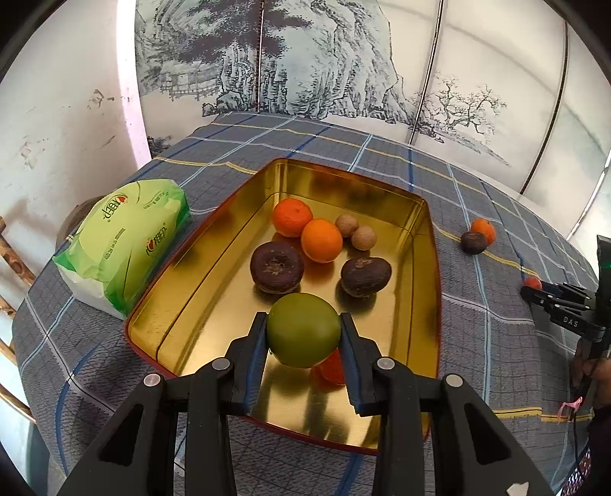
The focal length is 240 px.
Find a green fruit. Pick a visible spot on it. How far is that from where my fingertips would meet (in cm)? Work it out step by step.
Where the fingertips would meet: at (303, 320), depth ~ 13.1 cm
Green fruit: at (303, 329), depth ~ 10.1 cm
Forward = object depth - fingertip depth = 10.1 - 13.1 = -3.0 cm
Right of the fingertips ~ 0.0 cm
Down from the fingertips ~ -0.4 cm
Distance = sqrt(forward**2 + right**2 + down**2) = sqrt((-3.0)**2 + 0.0**2 + (-0.4)**2) = 3.0 cm
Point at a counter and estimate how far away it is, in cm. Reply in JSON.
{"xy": [477, 336], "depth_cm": 17.2}
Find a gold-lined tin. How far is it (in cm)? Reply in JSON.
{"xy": [198, 274], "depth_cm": 17.6}
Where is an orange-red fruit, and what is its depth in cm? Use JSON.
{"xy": [332, 368], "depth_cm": 12.9}
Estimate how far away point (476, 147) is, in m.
0.550
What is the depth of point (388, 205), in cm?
24.8
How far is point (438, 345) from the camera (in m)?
0.115
